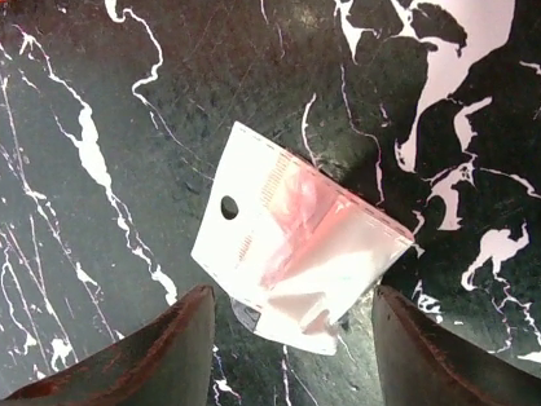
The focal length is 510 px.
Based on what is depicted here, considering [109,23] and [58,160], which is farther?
[58,160]

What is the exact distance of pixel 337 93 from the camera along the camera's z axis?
138 millimetres

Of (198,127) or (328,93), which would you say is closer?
(328,93)

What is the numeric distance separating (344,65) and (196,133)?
0.052m

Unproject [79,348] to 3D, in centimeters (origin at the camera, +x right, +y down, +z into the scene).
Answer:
(-8.3, 6.3, 22.1)

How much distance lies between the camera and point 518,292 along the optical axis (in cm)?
13.1

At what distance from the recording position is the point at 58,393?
0.074 m

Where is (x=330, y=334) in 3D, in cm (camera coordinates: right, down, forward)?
(1.8, 4.0, 15.2)

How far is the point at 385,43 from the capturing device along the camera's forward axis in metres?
0.128

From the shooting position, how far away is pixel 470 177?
0.128m

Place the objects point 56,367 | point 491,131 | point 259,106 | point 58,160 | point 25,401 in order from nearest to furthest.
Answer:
point 25,401, point 491,131, point 259,106, point 58,160, point 56,367

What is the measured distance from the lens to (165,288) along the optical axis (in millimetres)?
188

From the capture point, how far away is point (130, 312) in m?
0.200

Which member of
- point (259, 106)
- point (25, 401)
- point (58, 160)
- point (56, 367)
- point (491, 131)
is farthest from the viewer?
point (56, 367)

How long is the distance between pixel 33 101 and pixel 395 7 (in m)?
0.132

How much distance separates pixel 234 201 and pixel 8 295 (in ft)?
0.442

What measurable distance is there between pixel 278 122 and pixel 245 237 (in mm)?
38

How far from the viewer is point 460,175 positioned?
12.9 cm

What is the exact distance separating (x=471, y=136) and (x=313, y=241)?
5.0 centimetres

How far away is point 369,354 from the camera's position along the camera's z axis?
0.516 feet

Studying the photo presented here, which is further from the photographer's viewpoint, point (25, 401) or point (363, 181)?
point (363, 181)

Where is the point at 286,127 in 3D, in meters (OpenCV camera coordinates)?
(0.005, -0.022, 0.147)

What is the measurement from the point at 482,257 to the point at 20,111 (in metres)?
0.167
